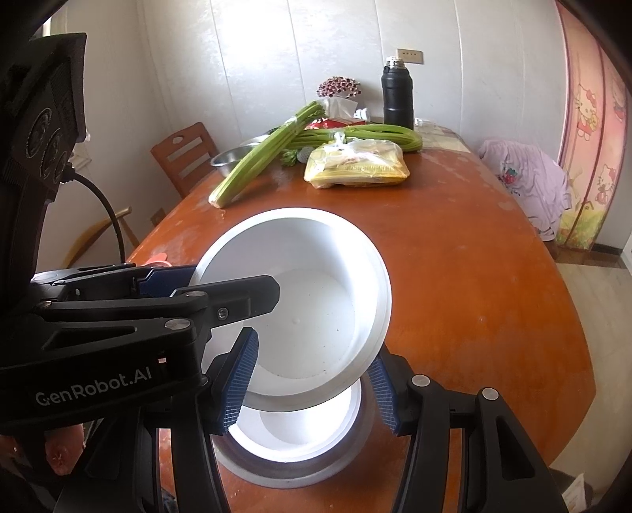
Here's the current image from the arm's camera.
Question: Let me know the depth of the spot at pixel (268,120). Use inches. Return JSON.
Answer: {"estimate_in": 43.2}

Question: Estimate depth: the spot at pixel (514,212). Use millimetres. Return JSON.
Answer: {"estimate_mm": 360}

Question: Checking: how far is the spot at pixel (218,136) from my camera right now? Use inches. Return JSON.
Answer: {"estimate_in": 46.9}

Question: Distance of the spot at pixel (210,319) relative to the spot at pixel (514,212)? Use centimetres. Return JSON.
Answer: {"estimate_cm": 54.8}

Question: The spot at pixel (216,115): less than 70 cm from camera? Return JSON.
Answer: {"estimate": false}

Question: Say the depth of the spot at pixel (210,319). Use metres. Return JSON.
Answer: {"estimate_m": 0.080}

